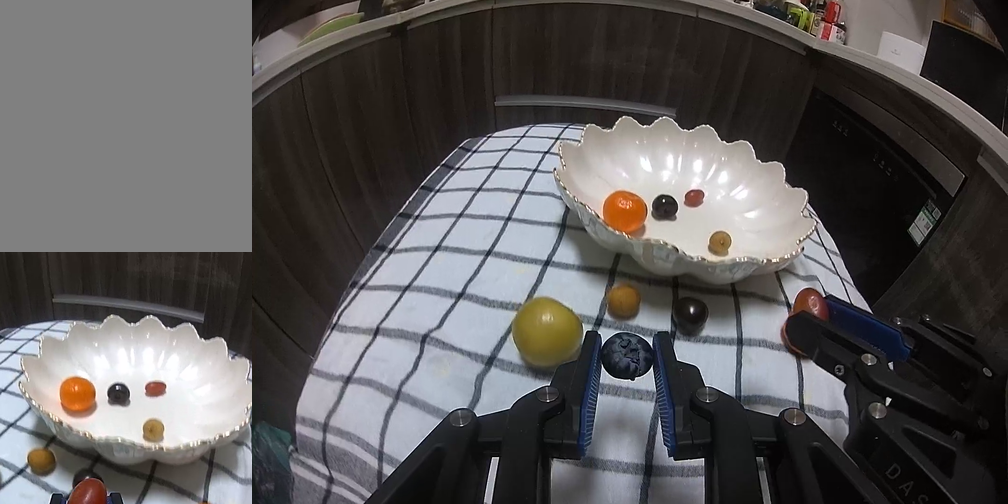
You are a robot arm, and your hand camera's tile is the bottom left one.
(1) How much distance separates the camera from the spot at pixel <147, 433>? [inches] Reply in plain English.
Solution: It's roughly 10.5in from the lens.
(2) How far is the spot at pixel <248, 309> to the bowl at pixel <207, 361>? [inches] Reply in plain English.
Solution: About 21.8in.
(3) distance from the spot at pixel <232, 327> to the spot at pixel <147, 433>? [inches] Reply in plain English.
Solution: It's about 27.9in.
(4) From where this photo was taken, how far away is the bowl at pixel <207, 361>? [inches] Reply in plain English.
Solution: About 14.4in.
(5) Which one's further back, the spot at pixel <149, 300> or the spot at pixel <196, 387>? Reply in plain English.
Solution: Farther: the spot at pixel <149, 300>
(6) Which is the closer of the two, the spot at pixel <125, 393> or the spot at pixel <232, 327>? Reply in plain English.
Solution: I'd say the spot at pixel <125, 393>.
